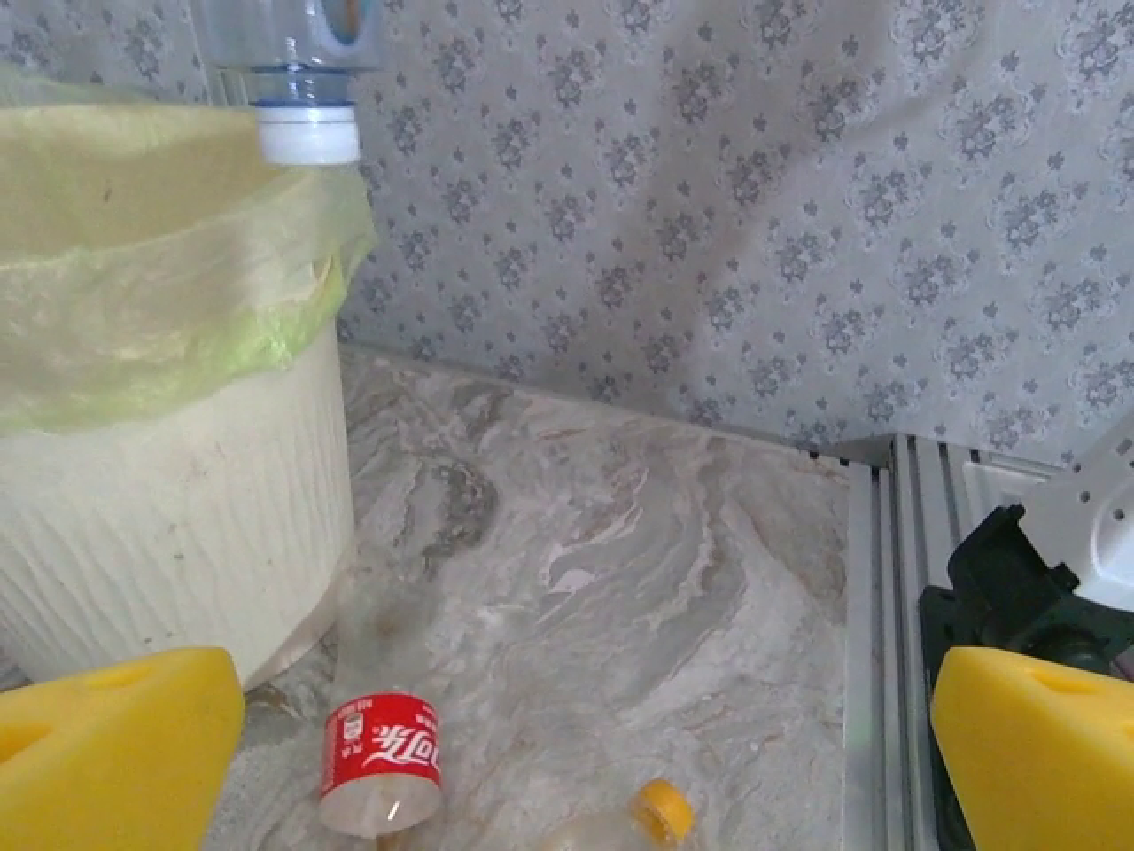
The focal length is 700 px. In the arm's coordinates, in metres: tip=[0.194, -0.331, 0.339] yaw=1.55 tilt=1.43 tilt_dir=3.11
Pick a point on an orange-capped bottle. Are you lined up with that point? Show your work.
Orange-capped bottle: at (660, 814)
Going straight down, the gripper lands: below the picture
Gap right in the picture ≈ 0.047 m
Gap up in the picture ≈ 0.123 m
Picture right, in the arm's axes = (cos(yaw), sin(yaw)) = (cos(1.55), sin(1.55)) = (0.021, 1.000)
Picture up, in the arm's axes = (-sin(yaw), cos(yaw)) = (-1.000, 0.021)
Move = gap right * picture right + gap up * picture up = 0.047 * (0.021, 1.000) + 0.123 * (-1.000, 0.021) = (-0.122, 0.050) m
Goal = tip + move = (0.194, -0.331) + (-0.122, 0.050) = (0.072, -0.281) m
Distance to move = sqrt((-0.122)^2 + 0.050^2) = 0.132 m
Lined up (within 0.02 m)? 0.132 >= 0.02, so no
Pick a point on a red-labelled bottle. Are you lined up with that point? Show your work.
Red-labelled bottle: at (381, 747)
Going straight down, the gripper lands: below the picture
Gap right in the picture ≈ -0.094 m
Gap up in the picture ≈ 0.141 m
Picture right, in the arm's axes = (cos(yaw), sin(yaw)) = (cos(1.55), sin(1.55)) = (0.021, 1.000)
Picture up, in the arm's axes = (-sin(yaw), cos(yaw)) = (-1.000, 0.021)
Move = gap right * picture right + gap up * picture up = -0.094 * (0.021, 1.000) + 0.141 * (-1.000, 0.021) = (-0.143, -0.091) m
Goal = tip + move = (0.194, -0.331) + (-0.143, -0.091) = (0.051, -0.422) m
Distance to move = sqrt((-0.143)^2 + (-0.091)^2) = 0.169 m
Lined up (within 0.02 m)? 0.169 >= 0.02, so no
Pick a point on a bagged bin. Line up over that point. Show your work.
Bagged bin: at (162, 461)
Going straight down, the gripper lands: below the picture
Gap right in the picture ≈ -0.186 m
Gap up in the picture ≈ 0.189 m
Picture right, in the arm's axes = (cos(yaw), sin(yaw)) = (cos(1.55), sin(1.55)) = (0.021, 1.000)
Picture up, in the arm's axes = (-sin(yaw), cos(yaw)) = (-1.000, 0.021)
Move = gap right * picture right + gap up * picture up = -0.186 * (0.021, 1.000) + 0.189 * (-1.000, 0.021) = (-0.193, -0.182) m
Goal = tip + move = (0.194, -0.331) + (-0.193, -0.182) = (0.001, -0.513) m
Distance to move = sqrt((-0.193)^2 + (-0.182)^2) = 0.265 m
Lined up to begin with (within 0.02 m)? 0.265 >= 0.02, so no
